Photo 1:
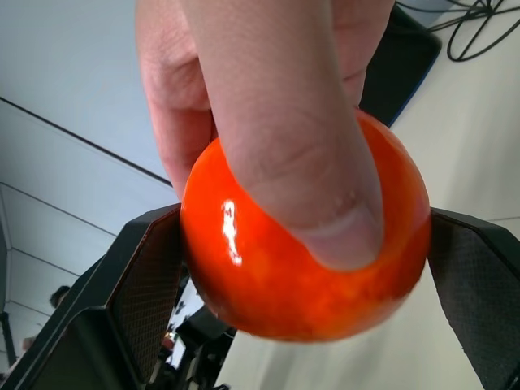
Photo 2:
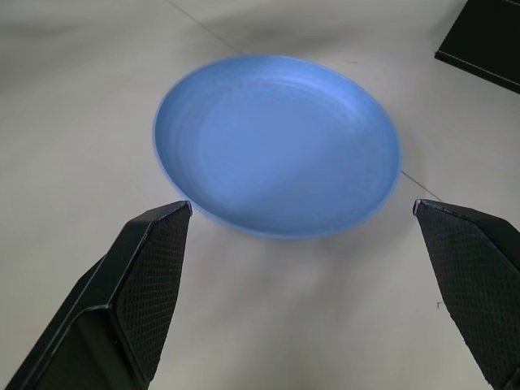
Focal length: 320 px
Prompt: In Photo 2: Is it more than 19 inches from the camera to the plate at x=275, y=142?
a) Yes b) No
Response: b

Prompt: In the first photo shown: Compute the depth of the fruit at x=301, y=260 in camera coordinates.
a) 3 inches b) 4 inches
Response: a

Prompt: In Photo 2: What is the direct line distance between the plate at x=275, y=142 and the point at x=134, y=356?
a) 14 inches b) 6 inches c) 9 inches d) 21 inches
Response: c

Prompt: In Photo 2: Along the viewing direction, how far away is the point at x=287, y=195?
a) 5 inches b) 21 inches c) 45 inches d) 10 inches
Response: d

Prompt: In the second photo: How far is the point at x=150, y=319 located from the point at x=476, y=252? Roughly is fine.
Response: 3 inches

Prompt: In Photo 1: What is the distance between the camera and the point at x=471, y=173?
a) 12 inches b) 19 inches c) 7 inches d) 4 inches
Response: a

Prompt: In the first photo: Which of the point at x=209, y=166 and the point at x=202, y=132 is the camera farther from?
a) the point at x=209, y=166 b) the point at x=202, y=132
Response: b

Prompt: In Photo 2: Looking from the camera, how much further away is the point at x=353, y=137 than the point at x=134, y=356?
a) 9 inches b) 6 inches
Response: a

